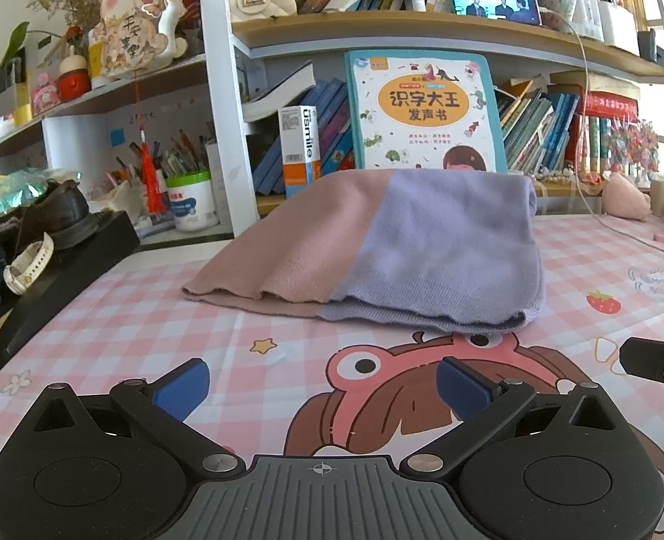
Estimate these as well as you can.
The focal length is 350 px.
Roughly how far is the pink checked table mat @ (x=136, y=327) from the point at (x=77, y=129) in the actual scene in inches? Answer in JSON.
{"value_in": 24.1}

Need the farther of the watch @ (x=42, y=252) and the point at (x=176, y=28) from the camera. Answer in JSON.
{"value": "point at (x=176, y=28)"}

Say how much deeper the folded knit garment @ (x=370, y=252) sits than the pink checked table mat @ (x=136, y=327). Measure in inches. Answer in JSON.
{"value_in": 2.7}

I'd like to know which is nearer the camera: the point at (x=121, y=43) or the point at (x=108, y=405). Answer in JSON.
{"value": "point at (x=108, y=405)"}

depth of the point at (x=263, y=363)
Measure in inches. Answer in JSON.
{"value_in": 9.4}

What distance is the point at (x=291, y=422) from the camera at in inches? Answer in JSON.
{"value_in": 7.3}

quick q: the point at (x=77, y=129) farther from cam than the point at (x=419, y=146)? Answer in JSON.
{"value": true}

